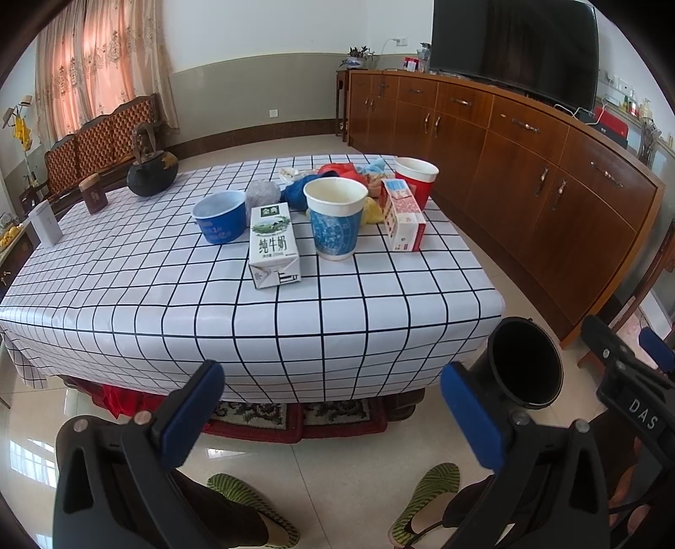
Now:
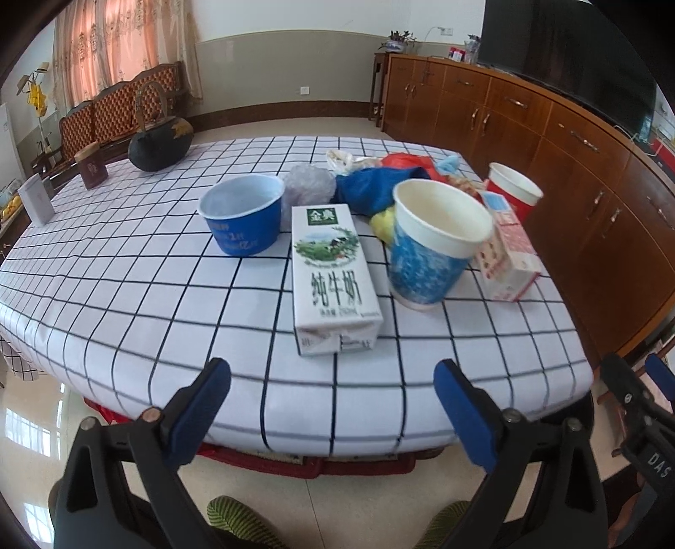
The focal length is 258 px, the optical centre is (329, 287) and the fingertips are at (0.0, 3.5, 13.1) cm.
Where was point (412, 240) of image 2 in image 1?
[314, 212]
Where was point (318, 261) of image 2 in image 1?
[264, 233]
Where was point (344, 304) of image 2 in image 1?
[276, 251]
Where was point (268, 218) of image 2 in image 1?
[237, 217]
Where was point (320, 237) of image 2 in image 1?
[267, 222]
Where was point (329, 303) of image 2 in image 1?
[268, 251]
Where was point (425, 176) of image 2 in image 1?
[334, 175]
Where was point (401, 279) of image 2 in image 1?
[317, 240]
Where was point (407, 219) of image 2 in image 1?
[309, 200]
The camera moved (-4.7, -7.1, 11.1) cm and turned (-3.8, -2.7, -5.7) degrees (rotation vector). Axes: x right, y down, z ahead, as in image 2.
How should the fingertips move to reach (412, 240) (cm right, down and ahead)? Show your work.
In image 1: (314, 212)
Lens distortion: small
Corrected for the turn = (314, 212) rotated by (3.8, 2.7, 5.7) degrees = (335, 193)
Shift in x = 335 - 412 = -77 px
Pixels from centre = 335 - 329 = 6 px
Depth = (focal length · move right - pixels from centre · move ahead) / shift = (258 · (-4.7) - 6 · 11.1) / (-77) = (-1212.6 - 66.6) / (-77) = -1279.2 / (-77) = 16.6 cm
Right of the camera ≈ 5.6 cm
Down from the camera ≈ -3.2 cm
Offset = (right, down, depth) - fingertips = (5.6, -3.2, 16.6) - (0.0, 3.5, 13.1) = (5.6, -6.7, 3.5) cm
Is that point where the fingertips would close? no
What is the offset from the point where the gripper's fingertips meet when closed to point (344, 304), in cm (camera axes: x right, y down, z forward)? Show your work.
In image 1: (276, 251)
Lens distortion: small
Corrected for the turn = (276, 251) rotated by (3.8, 2.7, 5.7) degrees = (293, 229)
Shift in y = 229 - 304 = -75 px
Pixels from centre = 229 - 287 = -58 px
Depth = (focal length · move down - pixels from centre · move ahead) / shift = (258 · (-7.1) - (-58) · 11.1) / (-75) = (-1831.8 - (-643.8)) / (-75) = -1188 / (-75) = 15.8 cm
Right of the camera = (x - centre x) · depth / focal length = (344 - 329) · 15.8 / 258 = 0.9 cm
Down from the camera = (y - centre y) · depth / focal length = (304 - 287) · 15.8 / 258 = 1.0 cm
Offset = (right, down, depth) - fingertips = (0.9, 1.0, 15.8) - (0.0, 3.5, 13.1) = (0.9, -2.5, 2.7) cm
Is that point where the fingertips would close? no
